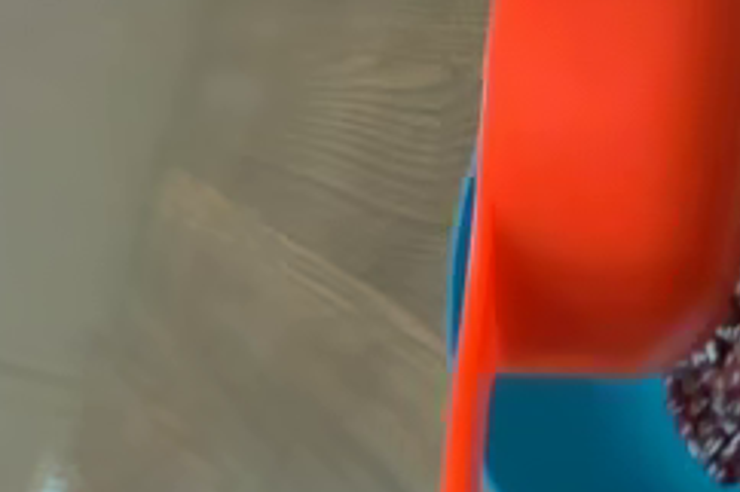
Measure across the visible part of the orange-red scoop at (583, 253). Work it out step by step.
Real size ≈ 2.9 cm
Edge pixels: (473, 242), (734, 269)
Apparent size = √((734 - 473)² + (269 - 242)²) = 262 px
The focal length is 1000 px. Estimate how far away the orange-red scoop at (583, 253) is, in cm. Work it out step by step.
Distance from the camera = focal length · real size / apparent size = 1000 · 2.9 / 262 = 11.1 cm
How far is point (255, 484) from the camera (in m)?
0.58
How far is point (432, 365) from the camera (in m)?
0.46
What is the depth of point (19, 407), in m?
0.90
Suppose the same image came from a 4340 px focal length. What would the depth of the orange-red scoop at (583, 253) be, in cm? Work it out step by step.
Distance from the camera = focal length · real size / apparent size = 4340 · 2.9 / 262 = 48.0 cm
